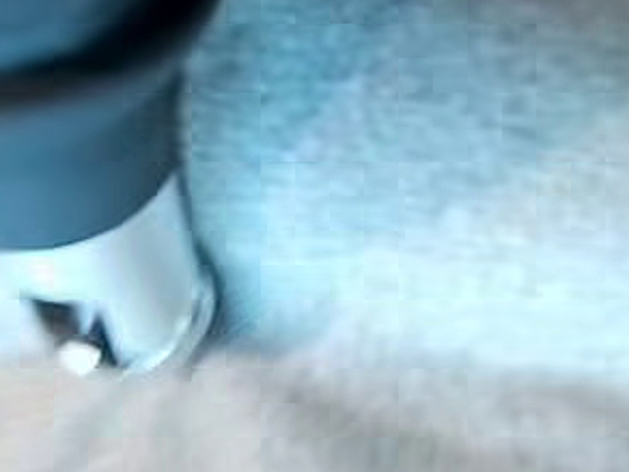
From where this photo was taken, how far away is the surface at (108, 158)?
Somewhere near 0.061 meters.
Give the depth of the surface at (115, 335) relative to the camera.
The camera is 0.083 meters from the surface at (115, 335).
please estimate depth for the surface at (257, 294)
Close to 0.092 meters.
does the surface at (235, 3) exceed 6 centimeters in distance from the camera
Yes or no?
yes
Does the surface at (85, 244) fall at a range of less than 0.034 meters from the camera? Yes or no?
no
